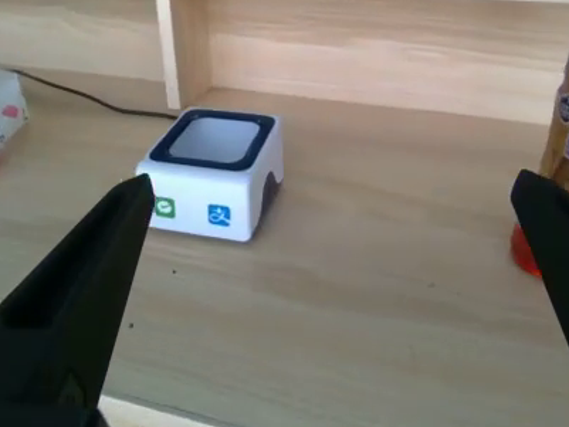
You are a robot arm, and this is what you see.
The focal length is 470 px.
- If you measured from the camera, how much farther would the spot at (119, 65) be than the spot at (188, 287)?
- around 39.5 centimeters
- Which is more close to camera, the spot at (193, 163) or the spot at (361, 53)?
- the spot at (193, 163)
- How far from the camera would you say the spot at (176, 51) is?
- around 60.3 centimeters
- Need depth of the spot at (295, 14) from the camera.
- around 59.3 centimeters
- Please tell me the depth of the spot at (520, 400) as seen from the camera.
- around 25.5 centimeters
